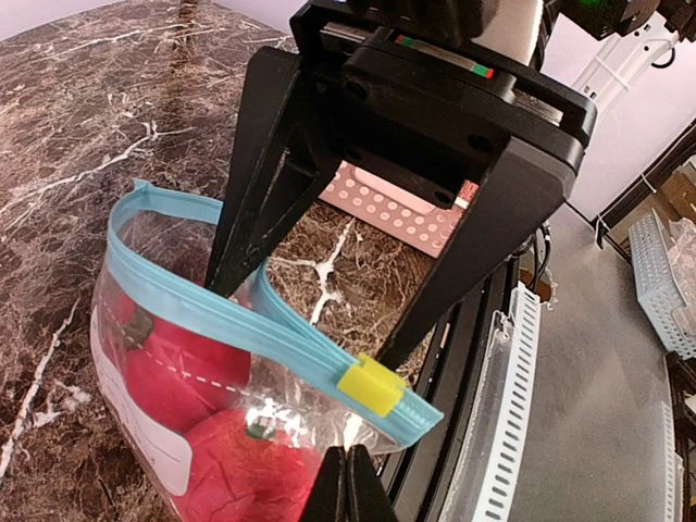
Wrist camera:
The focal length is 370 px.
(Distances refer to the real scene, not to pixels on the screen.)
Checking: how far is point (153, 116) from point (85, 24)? Looks like 30.1 centimetres.
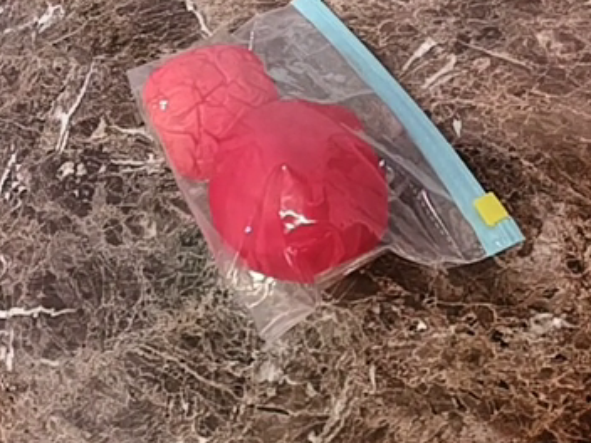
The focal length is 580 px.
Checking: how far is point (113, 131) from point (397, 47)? Looks like 18.8 centimetres.
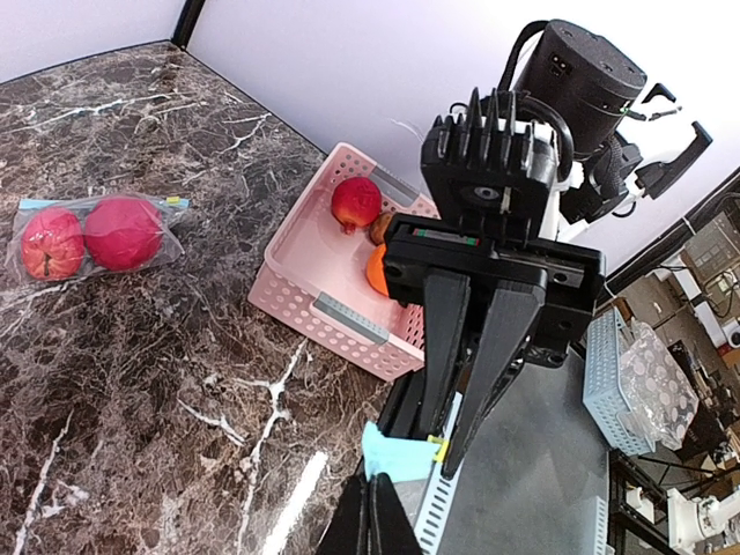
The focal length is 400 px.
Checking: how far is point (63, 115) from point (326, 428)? Looks like 53.2 centimetres.
